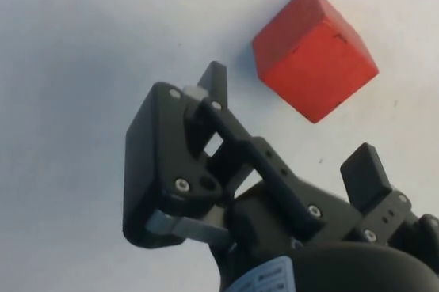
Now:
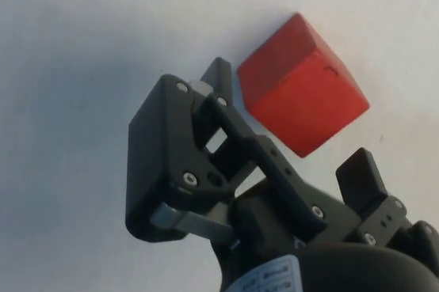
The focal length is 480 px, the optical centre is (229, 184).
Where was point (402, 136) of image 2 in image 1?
[414, 100]
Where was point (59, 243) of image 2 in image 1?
[92, 209]
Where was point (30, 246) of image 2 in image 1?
[66, 212]
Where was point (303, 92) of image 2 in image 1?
[313, 60]
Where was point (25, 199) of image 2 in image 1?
[60, 168]
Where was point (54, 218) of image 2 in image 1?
[86, 185]
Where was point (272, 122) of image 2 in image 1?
[284, 89]
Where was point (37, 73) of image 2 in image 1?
[66, 50]
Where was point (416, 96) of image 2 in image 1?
[427, 60]
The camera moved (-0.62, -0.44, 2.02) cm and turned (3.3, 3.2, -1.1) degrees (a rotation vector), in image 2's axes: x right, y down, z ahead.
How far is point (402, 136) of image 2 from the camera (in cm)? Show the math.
In image 1: (414, 100)
Lens distortion: small
Without the rotation = (414, 100) rotated by (-3.3, -3.2, 1.1) degrees = (384, 133)
Parallax in x = 384 - 402 = -18 px
Pixels from centre = 384 - 229 = 155 px
Depth = (focal length * move right - pixels from centre * move ahead) / parallax = (480 * (-0.62) - 155 * 2.02) / (-18) = (-297.6 - 313.1) / (-18) = -610.7 / (-18) = 33.9 cm
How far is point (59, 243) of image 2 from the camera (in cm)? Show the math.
In image 1: (92, 209)
Lens distortion: small
Without the rotation = (92, 209) rotated by (-3.3, -3.2, 1.1) degrees = (61, 235)
Parallax in y = 235 - 243 = -8 px, too small to triangulate
Estimated depth: about 37.1 cm
